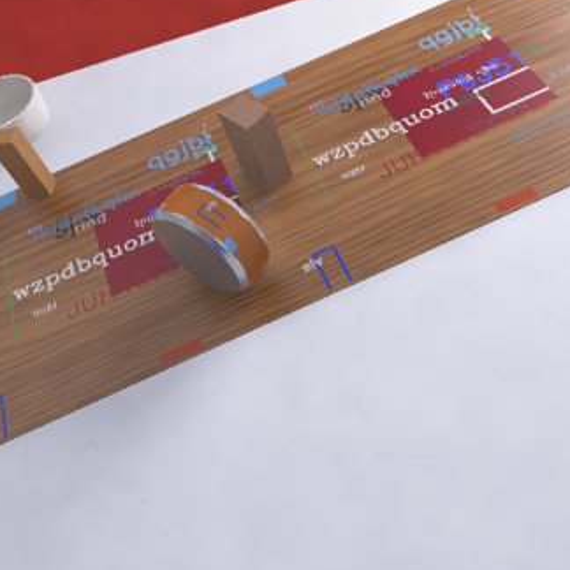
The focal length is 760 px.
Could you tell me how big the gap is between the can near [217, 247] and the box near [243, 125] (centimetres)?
6.1

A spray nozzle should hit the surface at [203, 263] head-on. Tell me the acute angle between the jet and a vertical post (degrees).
90

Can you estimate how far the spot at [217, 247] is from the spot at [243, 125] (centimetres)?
10.8

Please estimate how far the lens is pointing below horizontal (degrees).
53

